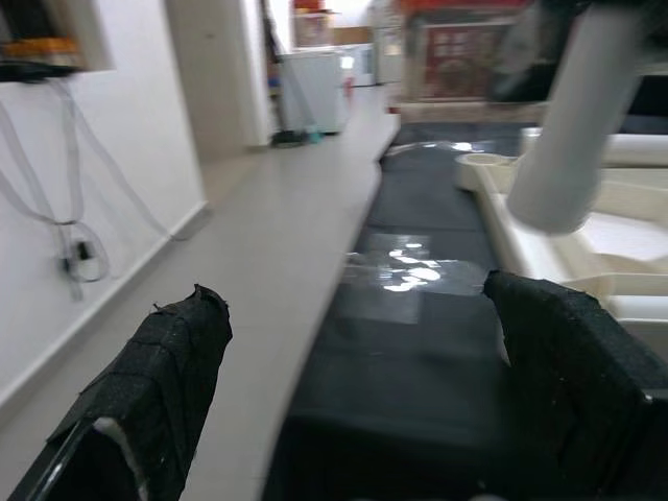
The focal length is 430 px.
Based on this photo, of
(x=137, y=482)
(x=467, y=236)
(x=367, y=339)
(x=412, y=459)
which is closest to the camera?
(x=137, y=482)

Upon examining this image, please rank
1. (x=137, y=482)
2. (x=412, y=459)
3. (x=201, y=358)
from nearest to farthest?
(x=137, y=482)
(x=201, y=358)
(x=412, y=459)

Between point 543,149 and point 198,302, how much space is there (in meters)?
0.193

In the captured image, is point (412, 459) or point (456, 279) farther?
point (456, 279)

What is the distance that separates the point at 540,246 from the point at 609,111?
0.177 metres

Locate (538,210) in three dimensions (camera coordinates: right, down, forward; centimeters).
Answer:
(10.6, -2.1, 22.4)

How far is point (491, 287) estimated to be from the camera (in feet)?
0.347

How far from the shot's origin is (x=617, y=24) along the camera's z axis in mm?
175

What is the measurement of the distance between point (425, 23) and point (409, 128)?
0.455 meters

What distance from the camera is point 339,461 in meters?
0.226

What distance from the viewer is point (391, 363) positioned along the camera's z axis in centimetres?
27.3

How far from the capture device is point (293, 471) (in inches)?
9.16

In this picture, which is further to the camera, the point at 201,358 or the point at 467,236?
the point at 467,236

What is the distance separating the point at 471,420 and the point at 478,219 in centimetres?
27.9

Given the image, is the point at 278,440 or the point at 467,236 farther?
the point at 467,236

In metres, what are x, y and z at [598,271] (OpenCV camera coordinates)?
(0.175, 0.014, 0.282)

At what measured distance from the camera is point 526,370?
0.085m

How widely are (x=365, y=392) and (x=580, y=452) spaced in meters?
0.192

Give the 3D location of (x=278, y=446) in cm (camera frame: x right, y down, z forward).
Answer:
(-3.3, 11.1, 24.1)

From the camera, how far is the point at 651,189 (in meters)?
0.433

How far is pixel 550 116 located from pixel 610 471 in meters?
0.188

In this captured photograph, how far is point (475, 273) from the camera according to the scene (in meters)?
0.367

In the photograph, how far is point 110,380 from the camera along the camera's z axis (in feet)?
0.213
